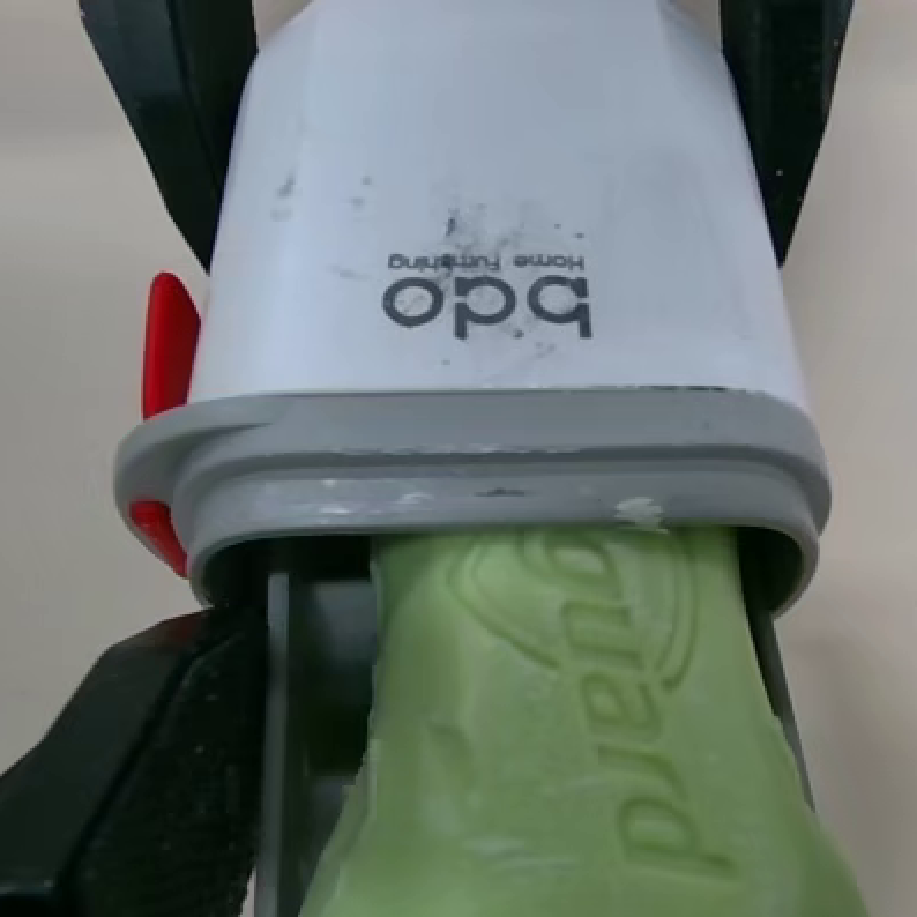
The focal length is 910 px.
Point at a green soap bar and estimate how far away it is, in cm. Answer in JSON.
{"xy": [583, 901], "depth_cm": 6.7}
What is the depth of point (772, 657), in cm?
8.9
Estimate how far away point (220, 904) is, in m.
0.079
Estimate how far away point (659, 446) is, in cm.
8.0
